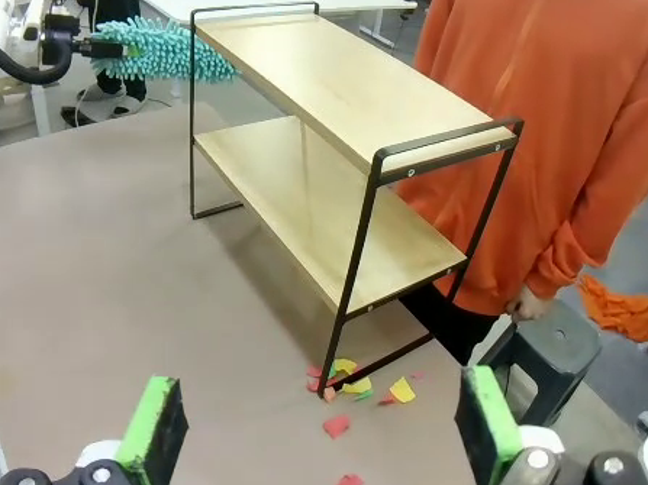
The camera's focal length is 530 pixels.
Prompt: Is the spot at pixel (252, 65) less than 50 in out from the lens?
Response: yes

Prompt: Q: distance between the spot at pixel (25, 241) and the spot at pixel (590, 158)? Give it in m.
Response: 0.872 m

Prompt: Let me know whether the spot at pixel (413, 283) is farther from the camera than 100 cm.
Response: no

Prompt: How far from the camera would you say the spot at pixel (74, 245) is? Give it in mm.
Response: 788 mm

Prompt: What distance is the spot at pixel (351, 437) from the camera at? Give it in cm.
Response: 61.6 cm

